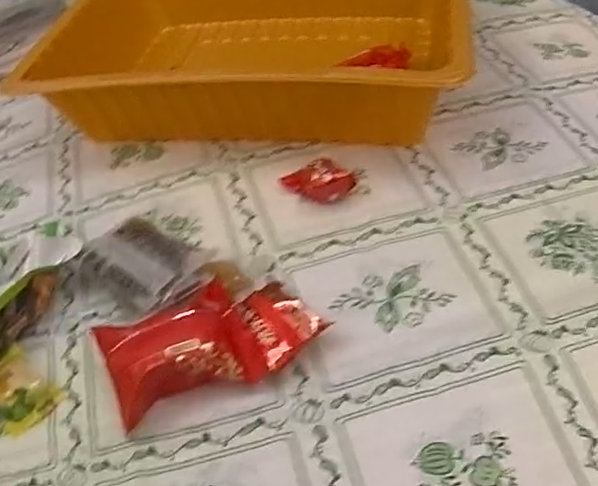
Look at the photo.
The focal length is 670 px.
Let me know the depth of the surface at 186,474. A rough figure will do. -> I'd estimate 26cm.
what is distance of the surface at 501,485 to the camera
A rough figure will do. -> 23cm or so.
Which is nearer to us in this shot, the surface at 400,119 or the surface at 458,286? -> That would be the surface at 458,286.
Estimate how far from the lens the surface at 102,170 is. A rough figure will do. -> 42cm, roughly.
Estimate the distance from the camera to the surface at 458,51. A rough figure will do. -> I'd say 34cm.
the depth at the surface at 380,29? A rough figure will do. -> 49cm.
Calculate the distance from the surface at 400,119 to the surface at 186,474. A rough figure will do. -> About 22cm.
